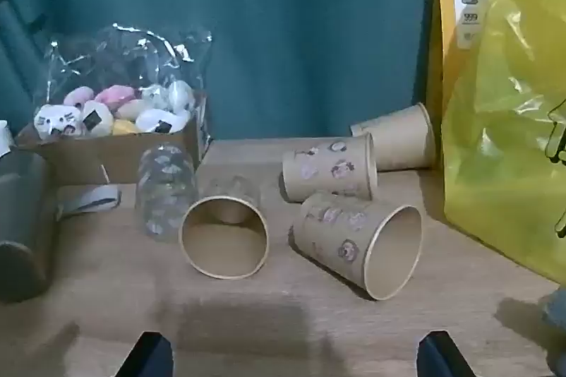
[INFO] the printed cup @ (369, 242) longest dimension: 10.1 centimeters
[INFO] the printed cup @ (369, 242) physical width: 6.0 centimeters
